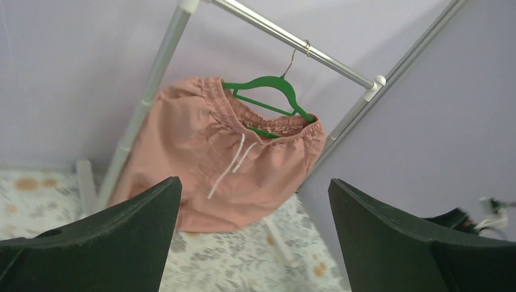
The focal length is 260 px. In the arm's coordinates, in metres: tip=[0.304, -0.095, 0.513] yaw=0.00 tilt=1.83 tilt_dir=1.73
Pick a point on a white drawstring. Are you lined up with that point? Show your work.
White drawstring: pixel (229, 168)
Where the gripper would land, going straight down: below the picture
Error right in the picture ≈ 0.076 m
Error up in the picture ≈ 0.353 m
Picture right, in the arm's axes = (cos(yaw), sin(yaw)) = (cos(0.00), sin(0.00)) = (1.000, 0.000)
Picture up, in the arm's axes = (-sin(yaw), cos(yaw)) = (0.000, 1.000)
Move = error right · picture right + error up · picture up = 0.076 · (1.000, 0.000) + 0.353 · (0.000, 1.000) = (0.076, 0.353) m
Target = tip + move = (0.304, -0.095) + (0.076, 0.353) = (0.380, 0.258) m
Length of the move = √(0.076² + 0.353²) = 0.361 m
Lined up (within 0.02 m)? 0.361 ≥ 0.02, so no
